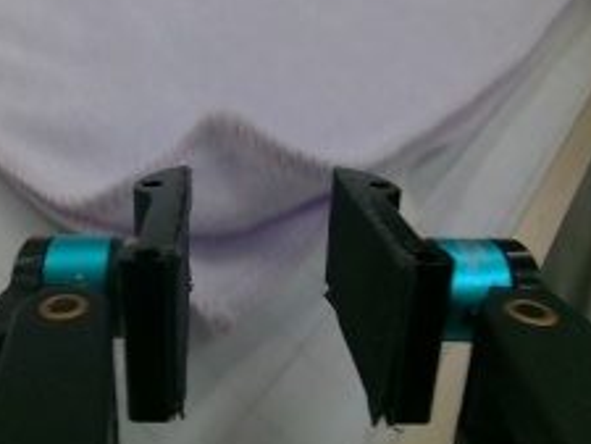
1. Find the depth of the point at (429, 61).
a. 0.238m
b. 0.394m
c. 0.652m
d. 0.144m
a. 0.238m
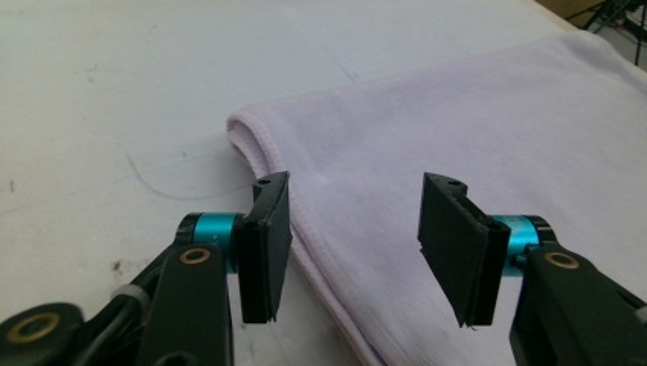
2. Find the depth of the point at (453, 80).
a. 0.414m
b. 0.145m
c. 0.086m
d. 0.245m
d. 0.245m
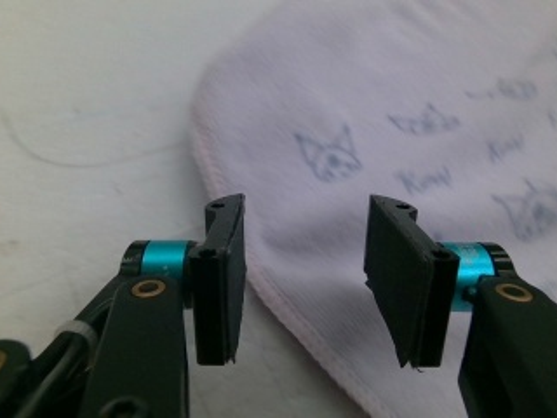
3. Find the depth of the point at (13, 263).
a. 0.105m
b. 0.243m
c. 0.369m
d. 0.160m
a. 0.105m
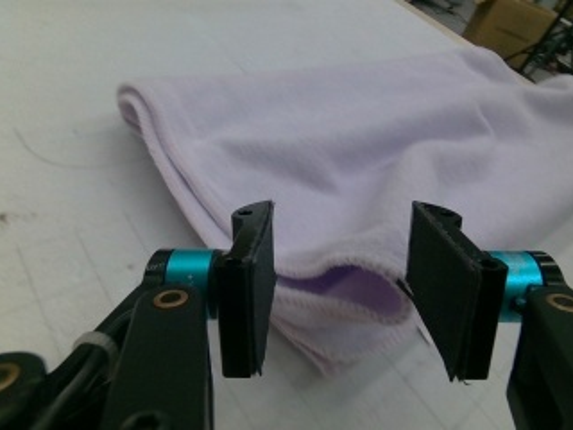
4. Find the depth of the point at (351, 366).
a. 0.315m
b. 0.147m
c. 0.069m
b. 0.147m
